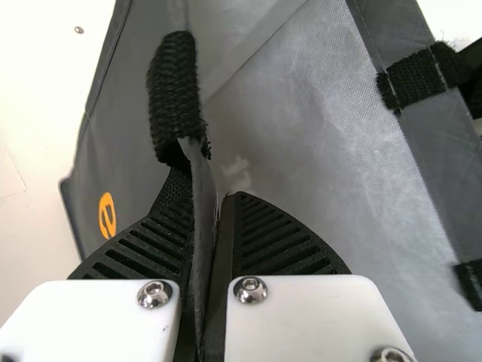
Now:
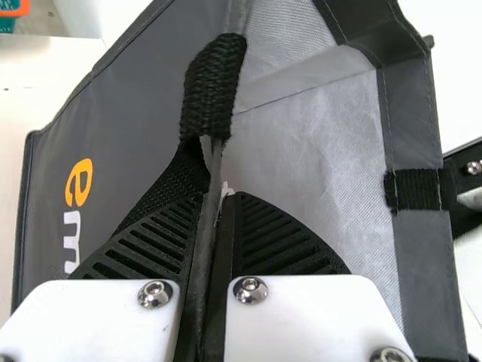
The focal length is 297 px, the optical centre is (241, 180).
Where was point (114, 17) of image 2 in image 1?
out of view
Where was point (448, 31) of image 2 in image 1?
out of view
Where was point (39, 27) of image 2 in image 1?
out of view
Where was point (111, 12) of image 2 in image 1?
out of view
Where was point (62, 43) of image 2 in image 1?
out of view
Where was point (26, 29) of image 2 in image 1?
out of view
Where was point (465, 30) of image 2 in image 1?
out of view
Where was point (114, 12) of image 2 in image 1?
out of view
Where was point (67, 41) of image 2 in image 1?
out of view
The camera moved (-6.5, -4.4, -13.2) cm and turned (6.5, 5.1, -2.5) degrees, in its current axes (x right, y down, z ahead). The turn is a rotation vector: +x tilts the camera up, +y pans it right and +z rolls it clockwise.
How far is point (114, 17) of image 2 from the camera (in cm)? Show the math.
Match in image 1: out of view, so can't triangulate
Estimated depth ≈ 63.2 cm
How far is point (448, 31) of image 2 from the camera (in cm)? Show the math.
Match in image 1: out of view, so can't triangulate
Estimated depth ≈ 34.8 cm
